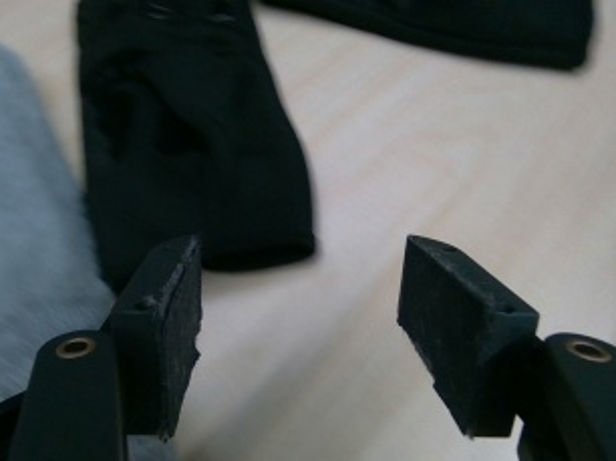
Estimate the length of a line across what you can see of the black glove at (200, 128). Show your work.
Real size: about 8.7 cm
Opposite edges: (86, 148), (284, 115)
Size in pixels = sqrt((284 - 86)^2 + (148 - 115)^2) = 201 px
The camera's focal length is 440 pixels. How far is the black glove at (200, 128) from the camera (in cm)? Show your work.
Depth = focal length * real size / size in pixels = 440 * 8.7 / 201 = 19.0 cm
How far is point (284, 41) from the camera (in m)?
0.236
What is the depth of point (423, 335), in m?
0.093
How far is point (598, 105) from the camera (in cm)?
20.5
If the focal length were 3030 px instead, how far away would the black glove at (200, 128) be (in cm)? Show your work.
Depth = focal length * real size / size in pixels = 3030 * 8.7 / 201 = 131.1 cm
